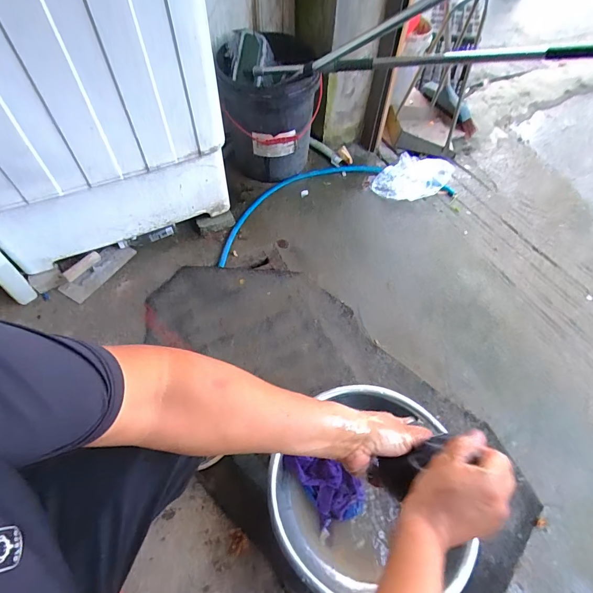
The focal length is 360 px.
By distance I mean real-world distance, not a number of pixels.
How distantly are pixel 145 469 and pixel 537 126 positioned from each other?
2105 mm

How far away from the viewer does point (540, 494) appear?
33.06 inches

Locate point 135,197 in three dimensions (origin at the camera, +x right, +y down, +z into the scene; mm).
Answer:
(-455, -280, 1019)

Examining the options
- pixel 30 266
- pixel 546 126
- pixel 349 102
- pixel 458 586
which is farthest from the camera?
pixel 546 126

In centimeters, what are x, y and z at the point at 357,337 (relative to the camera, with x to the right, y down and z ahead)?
(17.5, 11.7, 104.4)

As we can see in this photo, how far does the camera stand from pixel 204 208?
1.168 m

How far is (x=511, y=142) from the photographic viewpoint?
1.645m

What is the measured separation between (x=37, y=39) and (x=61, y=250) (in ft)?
1.768

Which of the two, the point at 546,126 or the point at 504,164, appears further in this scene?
the point at 546,126

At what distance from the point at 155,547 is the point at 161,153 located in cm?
93.0

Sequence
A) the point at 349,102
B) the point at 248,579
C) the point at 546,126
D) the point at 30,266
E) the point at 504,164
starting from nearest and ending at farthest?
the point at 248,579, the point at 30,266, the point at 349,102, the point at 504,164, the point at 546,126

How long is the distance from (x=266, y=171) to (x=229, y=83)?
317mm

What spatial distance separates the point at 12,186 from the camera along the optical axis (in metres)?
0.851

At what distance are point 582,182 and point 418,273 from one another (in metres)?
1.026

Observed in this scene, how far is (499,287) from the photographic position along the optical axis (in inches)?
45.29

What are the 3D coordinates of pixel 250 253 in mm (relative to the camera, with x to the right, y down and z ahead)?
(-154, -142, 1202)

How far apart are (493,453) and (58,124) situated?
39.56 inches

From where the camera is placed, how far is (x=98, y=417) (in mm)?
271

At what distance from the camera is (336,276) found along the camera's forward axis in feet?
3.762

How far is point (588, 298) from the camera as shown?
1.182 meters

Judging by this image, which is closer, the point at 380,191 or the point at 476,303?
the point at 476,303

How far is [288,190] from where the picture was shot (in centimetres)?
131.3

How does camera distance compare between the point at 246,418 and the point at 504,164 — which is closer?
the point at 246,418
